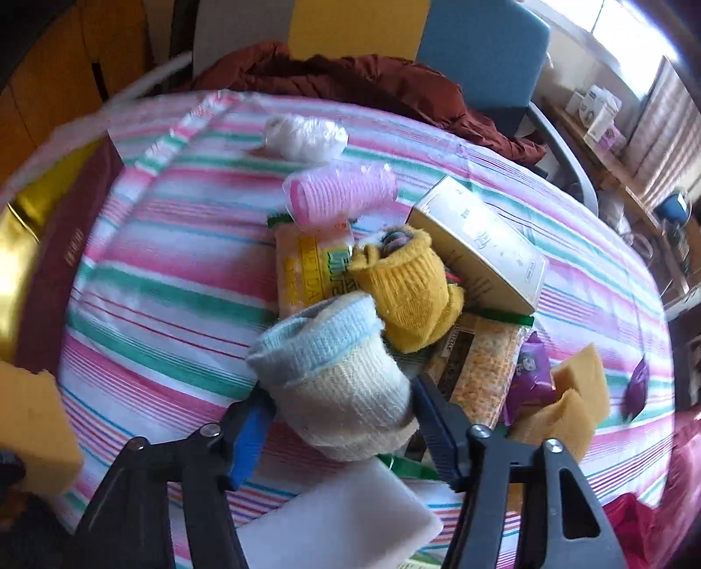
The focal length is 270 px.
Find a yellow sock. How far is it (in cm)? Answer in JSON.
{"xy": [408, 289], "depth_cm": 11.3}
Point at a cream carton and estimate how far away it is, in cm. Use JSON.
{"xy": [482, 245], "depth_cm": 14.0}
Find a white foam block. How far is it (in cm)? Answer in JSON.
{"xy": [338, 517], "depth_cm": 8.9}
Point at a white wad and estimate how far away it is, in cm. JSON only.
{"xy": [307, 136], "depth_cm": 19.1}
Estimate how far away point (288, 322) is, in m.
0.108
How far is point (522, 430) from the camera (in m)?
0.122
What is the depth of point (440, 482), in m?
0.127
